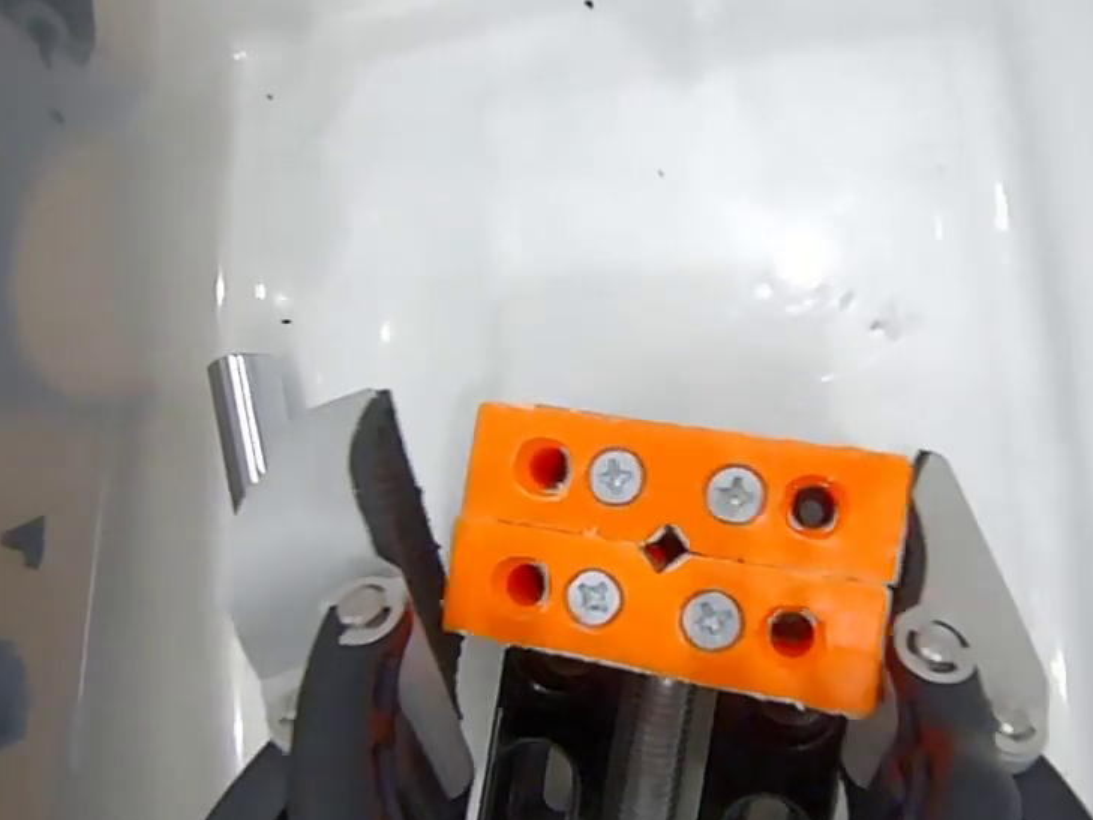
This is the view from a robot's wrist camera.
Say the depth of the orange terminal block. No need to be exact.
0.09m.
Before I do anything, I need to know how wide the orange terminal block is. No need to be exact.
0.03m.
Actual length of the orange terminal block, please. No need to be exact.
0.06m.
